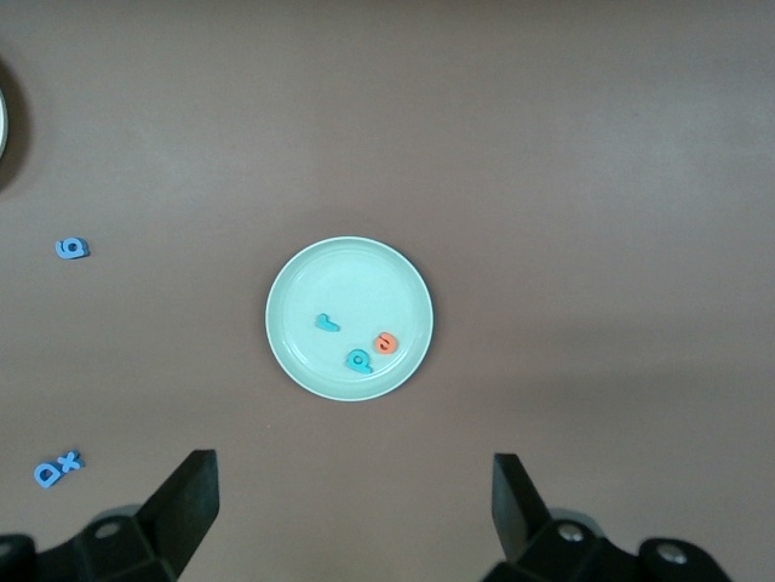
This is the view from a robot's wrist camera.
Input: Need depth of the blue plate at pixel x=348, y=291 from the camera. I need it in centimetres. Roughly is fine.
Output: 57 centimetres
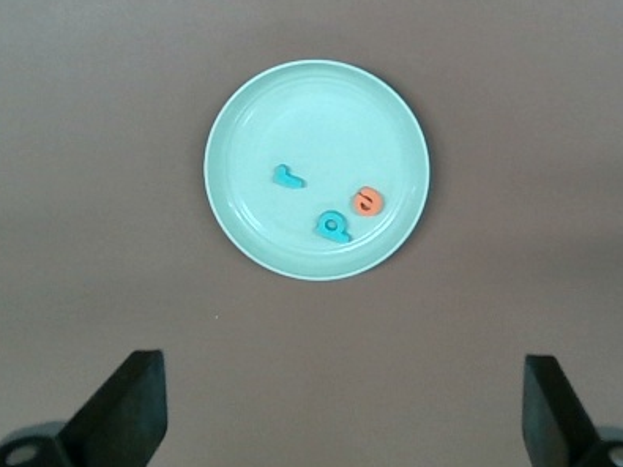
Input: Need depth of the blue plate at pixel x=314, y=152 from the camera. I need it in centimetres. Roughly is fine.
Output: 56 centimetres
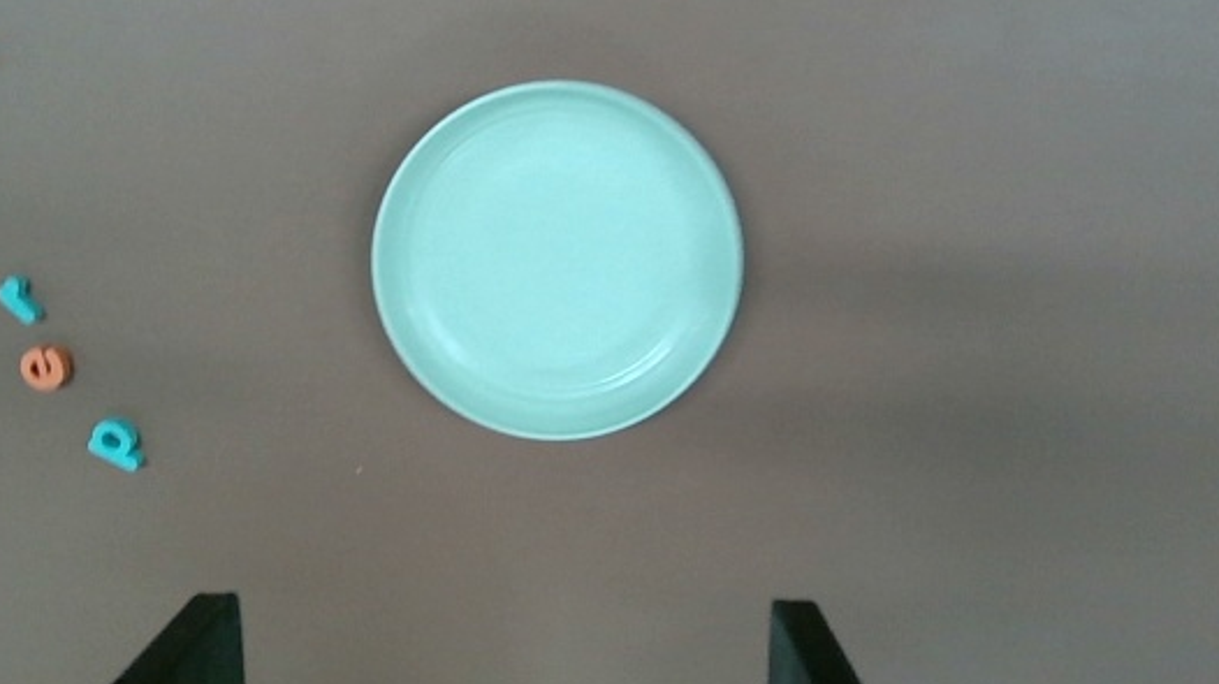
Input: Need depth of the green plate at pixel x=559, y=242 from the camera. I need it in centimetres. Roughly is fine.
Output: 50 centimetres
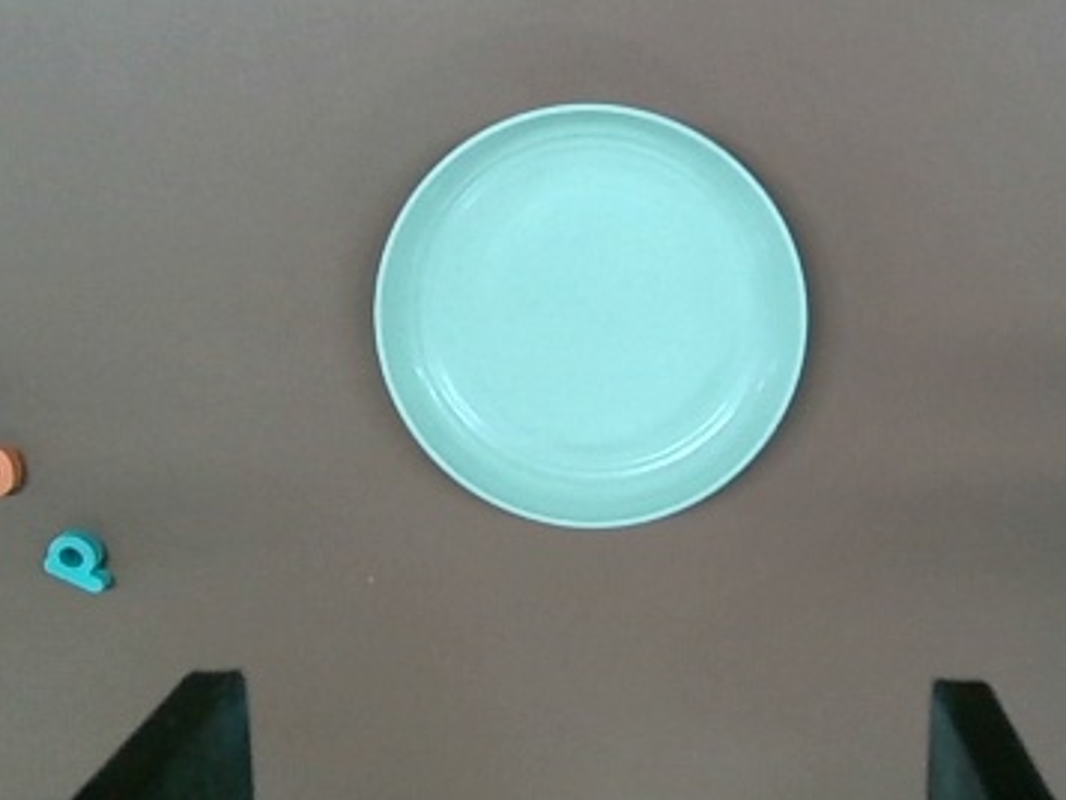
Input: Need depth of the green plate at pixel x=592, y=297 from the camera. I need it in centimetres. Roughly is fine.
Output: 55 centimetres
